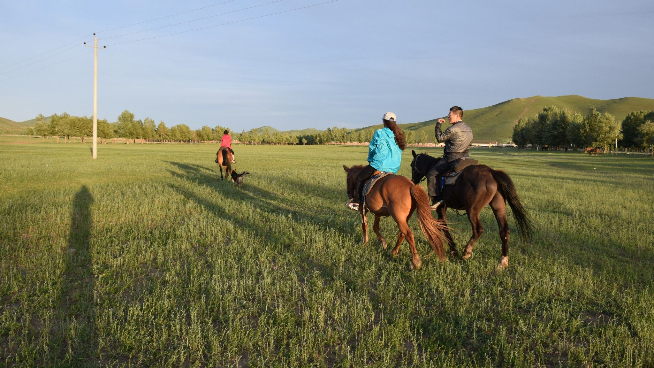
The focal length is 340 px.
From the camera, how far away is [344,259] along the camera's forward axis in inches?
262

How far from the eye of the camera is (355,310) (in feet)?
14.5

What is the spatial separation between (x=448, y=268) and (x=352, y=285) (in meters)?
2.01

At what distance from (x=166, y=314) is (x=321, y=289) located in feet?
7.03

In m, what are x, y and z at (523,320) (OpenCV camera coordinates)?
(2.58, 1.79, 4.42)

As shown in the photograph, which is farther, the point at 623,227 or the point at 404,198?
the point at 623,227

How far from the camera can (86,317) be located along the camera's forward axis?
13.6ft

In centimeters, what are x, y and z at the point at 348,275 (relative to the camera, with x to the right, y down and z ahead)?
(37, 157, 576)

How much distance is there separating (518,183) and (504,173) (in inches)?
567

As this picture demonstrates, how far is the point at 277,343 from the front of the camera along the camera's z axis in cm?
382

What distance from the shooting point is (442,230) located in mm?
7121

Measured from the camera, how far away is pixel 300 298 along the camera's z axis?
16.3 feet

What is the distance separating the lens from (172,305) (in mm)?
4500

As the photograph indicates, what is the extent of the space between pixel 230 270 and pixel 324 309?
2.19m

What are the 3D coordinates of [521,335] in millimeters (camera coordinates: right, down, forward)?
(2336, 1820, 4039)

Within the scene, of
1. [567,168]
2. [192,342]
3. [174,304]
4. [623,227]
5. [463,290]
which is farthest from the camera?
[567,168]

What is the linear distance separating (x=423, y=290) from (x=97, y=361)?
423 cm

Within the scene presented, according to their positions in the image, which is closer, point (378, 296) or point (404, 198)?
point (378, 296)

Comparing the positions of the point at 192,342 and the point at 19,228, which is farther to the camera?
the point at 19,228

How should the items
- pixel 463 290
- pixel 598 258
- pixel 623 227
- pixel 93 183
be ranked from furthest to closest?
pixel 93 183 > pixel 623 227 > pixel 598 258 > pixel 463 290

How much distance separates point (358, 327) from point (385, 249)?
3.30 metres

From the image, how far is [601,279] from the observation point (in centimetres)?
576

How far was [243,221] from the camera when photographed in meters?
9.56
